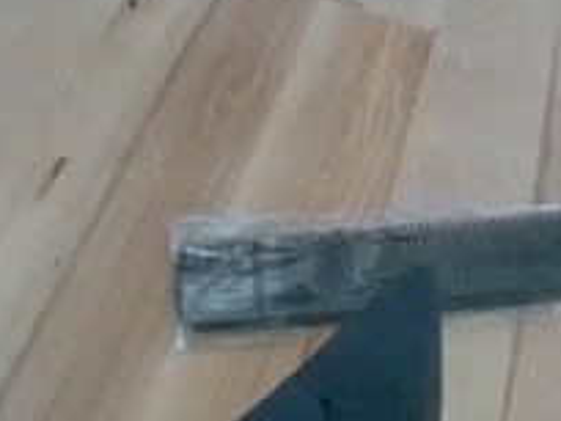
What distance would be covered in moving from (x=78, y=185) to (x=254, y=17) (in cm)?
8.9

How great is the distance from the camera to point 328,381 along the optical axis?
0.074 meters

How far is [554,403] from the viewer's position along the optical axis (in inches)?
9.35

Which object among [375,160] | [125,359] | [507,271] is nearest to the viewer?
[125,359]

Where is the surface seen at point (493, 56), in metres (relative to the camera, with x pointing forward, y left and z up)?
(0.312, -0.077, 0.056)

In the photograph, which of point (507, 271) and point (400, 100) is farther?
point (400, 100)

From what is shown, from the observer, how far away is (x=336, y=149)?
28.1cm

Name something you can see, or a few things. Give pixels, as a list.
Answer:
- packaged comb [378, 260]

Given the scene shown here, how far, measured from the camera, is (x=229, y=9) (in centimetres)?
31.3

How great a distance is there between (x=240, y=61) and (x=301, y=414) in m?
0.241

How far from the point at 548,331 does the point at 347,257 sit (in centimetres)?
6.1

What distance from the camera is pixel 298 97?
0.959 feet

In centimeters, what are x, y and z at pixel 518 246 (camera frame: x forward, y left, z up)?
(26.5, -7.2, -1.1)

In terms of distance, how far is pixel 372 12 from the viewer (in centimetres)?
32.0

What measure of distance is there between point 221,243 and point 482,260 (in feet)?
0.249

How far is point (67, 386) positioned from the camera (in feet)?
0.761

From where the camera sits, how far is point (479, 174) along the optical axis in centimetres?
28.0

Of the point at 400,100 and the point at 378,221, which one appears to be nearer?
the point at 378,221
